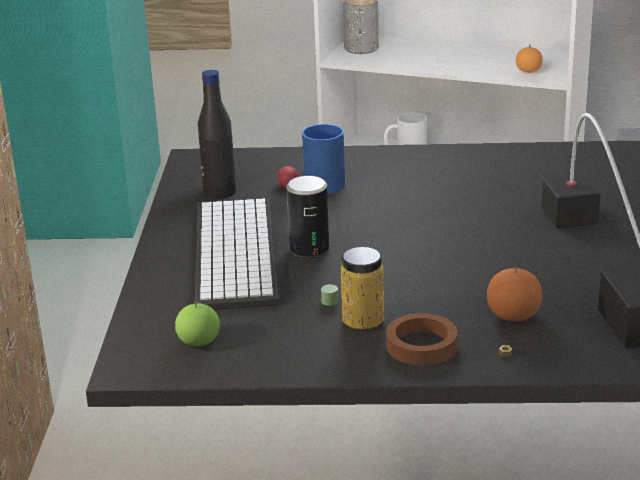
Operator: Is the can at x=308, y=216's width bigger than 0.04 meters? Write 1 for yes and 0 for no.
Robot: 1
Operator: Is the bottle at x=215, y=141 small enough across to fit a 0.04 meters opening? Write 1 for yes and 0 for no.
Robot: 0
